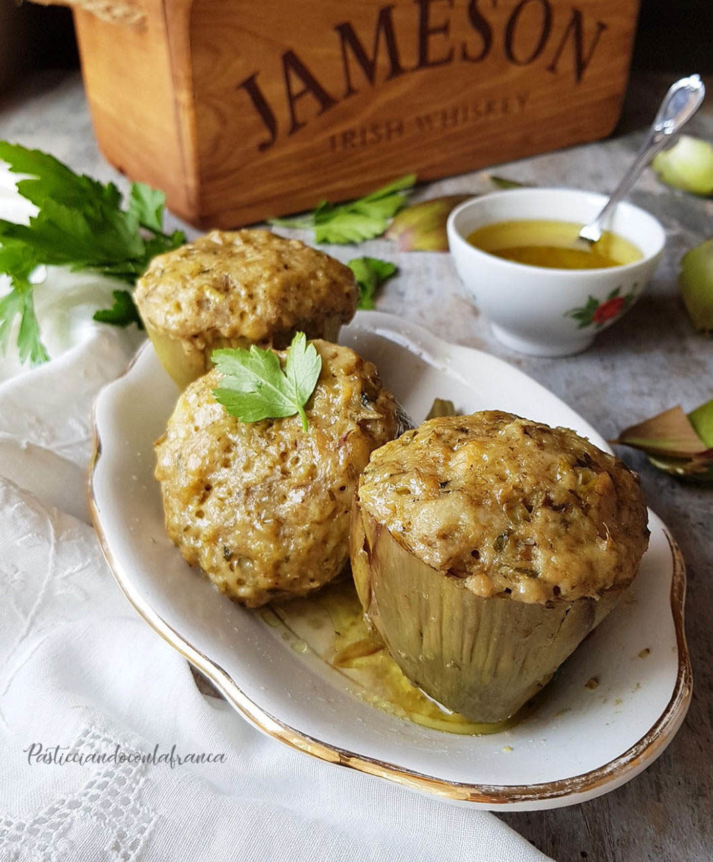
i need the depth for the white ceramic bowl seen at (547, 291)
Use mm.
513

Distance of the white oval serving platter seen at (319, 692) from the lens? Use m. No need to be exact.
0.38

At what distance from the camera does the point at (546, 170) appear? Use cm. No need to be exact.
74

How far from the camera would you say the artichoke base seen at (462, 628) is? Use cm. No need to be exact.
35

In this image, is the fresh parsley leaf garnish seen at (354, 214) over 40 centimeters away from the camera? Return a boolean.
true

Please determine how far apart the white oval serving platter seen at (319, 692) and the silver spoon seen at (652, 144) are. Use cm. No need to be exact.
31

